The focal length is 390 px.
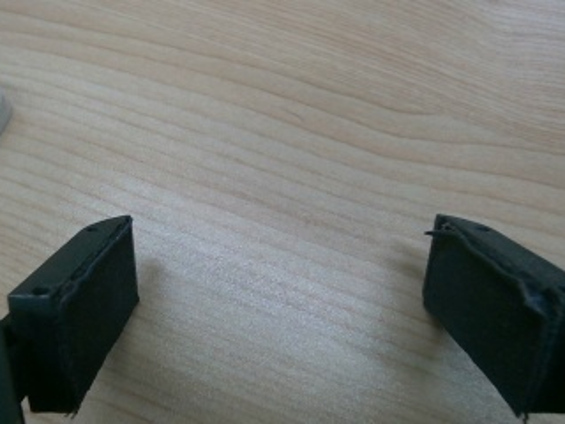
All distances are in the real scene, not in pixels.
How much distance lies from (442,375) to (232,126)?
3.61 inches

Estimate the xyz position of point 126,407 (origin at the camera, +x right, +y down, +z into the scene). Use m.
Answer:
(-0.038, 0.047, 0.090)

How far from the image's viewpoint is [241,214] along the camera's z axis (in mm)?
112

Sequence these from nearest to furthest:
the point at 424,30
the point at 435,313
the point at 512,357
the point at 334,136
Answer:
1. the point at 512,357
2. the point at 435,313
3. the point at 334,136
4. the point at 424,30

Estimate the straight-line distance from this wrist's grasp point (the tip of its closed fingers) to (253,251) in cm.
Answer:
1.0

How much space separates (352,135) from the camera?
0.125 m

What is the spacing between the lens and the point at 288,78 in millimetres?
133

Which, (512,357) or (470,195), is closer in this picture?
(512,357)

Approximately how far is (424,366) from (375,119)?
0.245ft

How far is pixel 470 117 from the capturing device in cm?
13.1

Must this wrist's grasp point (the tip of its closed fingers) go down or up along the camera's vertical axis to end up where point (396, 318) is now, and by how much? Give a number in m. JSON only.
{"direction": "down", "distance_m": 0.022}

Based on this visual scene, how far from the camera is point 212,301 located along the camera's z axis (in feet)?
0.332

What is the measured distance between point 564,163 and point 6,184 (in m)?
0.172

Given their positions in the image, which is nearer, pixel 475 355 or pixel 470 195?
pixel 475 355

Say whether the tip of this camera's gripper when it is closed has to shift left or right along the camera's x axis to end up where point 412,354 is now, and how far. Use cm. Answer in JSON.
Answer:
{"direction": "right", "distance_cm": 3.4}

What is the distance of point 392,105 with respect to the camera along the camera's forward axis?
0.131m

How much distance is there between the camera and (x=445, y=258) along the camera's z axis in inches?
3.28

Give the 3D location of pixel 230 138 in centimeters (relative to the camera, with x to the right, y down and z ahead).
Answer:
(-1.7, -2.3, 12.2)

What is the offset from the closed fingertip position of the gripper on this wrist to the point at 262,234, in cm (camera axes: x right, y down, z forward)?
(-0.5, 0.0, -0.3)

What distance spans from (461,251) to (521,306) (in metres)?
0.016

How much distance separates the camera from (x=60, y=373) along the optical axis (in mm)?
57

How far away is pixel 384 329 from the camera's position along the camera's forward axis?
10.2 cm

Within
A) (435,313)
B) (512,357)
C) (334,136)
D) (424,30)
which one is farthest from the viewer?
(424,30)

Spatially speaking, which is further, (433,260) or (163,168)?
(163,168)

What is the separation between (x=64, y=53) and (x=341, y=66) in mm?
99

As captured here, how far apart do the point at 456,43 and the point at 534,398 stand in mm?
123

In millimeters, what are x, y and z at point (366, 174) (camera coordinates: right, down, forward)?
(25, -12, 120)
